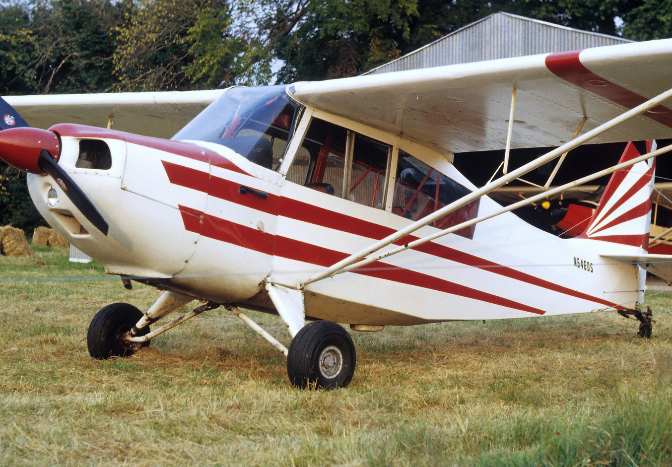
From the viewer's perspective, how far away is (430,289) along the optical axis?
221 inches

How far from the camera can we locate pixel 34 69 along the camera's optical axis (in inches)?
1048

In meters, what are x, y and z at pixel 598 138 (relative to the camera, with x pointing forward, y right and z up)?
(5.53, 2.28, 0.83)

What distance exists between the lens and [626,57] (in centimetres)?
404

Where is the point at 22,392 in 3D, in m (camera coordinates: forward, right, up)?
(3.94, -1.83, -0.93)

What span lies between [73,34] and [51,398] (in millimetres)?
26690

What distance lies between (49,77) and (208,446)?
2877 centimetres

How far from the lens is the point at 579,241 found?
23.3ft

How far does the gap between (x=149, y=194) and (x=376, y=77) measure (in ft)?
5.93

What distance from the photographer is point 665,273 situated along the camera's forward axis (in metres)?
8.30

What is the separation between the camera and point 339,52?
22.5 m

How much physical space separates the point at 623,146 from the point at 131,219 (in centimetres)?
1924

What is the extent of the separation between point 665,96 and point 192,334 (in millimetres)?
4928

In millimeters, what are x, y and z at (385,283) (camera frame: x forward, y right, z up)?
(5336, 411, -406)

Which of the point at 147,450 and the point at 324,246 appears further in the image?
the point at 324,246

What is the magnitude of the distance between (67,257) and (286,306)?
1482 centimetres

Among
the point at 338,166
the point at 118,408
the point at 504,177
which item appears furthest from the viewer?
the point at 338,166

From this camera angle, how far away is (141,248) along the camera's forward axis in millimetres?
4042

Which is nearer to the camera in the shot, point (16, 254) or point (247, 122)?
point (247, 122)

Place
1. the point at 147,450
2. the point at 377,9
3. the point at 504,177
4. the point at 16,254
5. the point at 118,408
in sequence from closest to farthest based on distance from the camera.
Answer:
the point at 147,450 → the point at 118,408 → the point at 504,177 → the point at 16,254 → the point at 377,9

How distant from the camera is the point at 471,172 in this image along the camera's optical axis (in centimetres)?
2156

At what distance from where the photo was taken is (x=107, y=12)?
89.7 ft

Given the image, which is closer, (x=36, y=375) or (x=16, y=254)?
(x=36, y=375)
